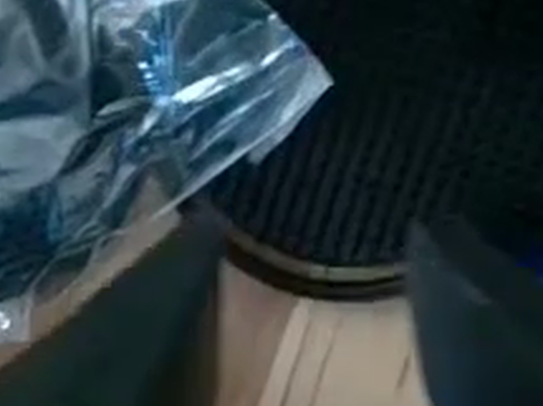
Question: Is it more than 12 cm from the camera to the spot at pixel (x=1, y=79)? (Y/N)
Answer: Y.

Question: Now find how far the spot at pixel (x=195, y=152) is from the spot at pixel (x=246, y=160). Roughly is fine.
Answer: Approx. 1 cm.

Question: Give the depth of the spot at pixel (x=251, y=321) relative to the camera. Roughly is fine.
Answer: Approx. 18 cm.

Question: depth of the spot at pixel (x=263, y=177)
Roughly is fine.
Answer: Approx. 15 cm.

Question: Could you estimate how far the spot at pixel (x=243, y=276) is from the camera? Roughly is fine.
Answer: Approx. 17 cm.

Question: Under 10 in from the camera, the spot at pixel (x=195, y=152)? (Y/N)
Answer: Y.

